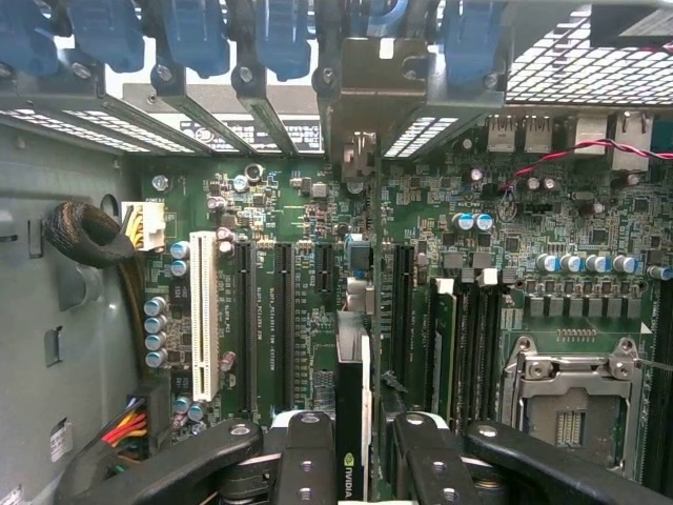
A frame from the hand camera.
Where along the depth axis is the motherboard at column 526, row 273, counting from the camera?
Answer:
21.8 cm
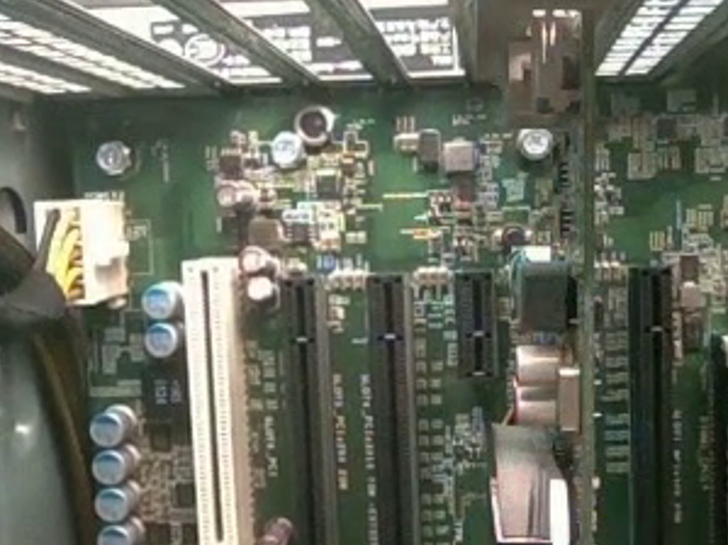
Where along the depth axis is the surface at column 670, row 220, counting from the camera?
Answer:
22.0 cm
